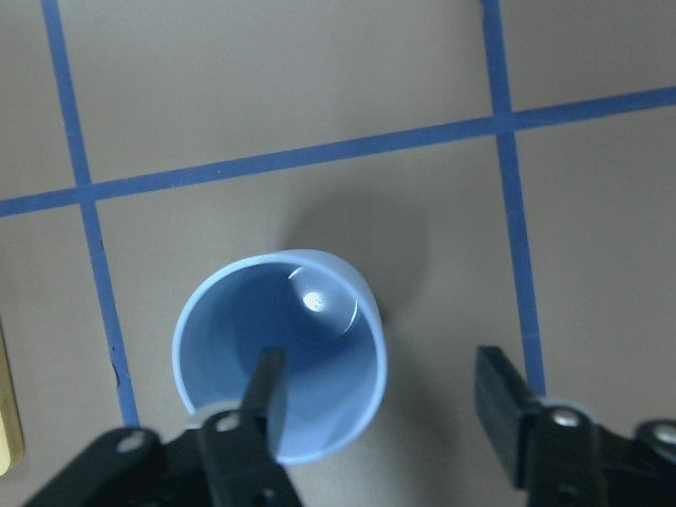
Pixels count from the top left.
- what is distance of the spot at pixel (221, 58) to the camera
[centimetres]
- about 26.6 centimeters
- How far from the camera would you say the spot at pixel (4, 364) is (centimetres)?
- about 29.9 centimeters
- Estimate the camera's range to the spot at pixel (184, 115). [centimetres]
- about 27.1 centimeters
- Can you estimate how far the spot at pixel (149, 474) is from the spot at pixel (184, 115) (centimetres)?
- about 21.7 centimeters
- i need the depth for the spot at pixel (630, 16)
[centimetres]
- about 24.5 centimeters
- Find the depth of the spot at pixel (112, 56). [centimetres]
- about 27.1 centimeters
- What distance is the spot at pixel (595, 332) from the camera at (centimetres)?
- about 26.6 centimeters
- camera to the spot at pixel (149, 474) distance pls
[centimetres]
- about 9.8 centimeters
